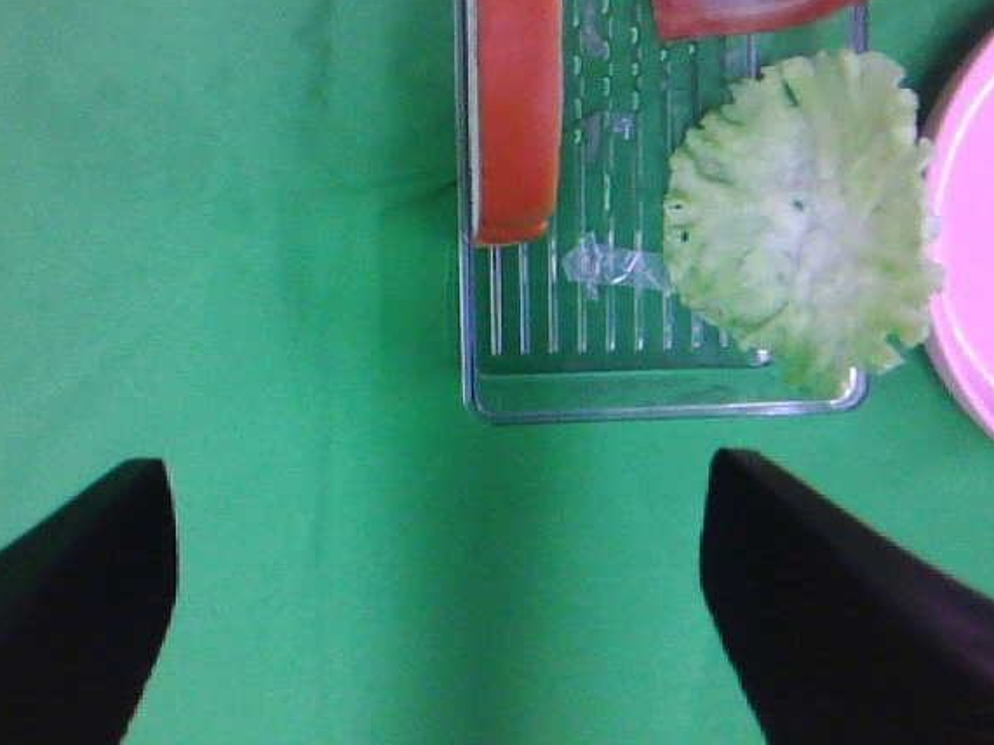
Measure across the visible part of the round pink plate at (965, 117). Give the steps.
Real size ≈ 12.1 cm
Edge pixels: (961, 68), (961, 404)
Size in the image = 404 - 68 = 336 px
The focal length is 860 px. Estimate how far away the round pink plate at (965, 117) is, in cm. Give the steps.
Distance from the camera = focal length · real size / size in the image = 860 · 12.1 / 336 = 31.0 cm
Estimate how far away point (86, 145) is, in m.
0.306
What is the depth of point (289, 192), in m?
0.313
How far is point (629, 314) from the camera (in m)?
0.326
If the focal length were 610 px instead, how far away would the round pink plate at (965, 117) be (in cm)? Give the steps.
Distance from the camera = focal length · real size / size in the image = 610 · 12.1 / 336 = 22.0 cm
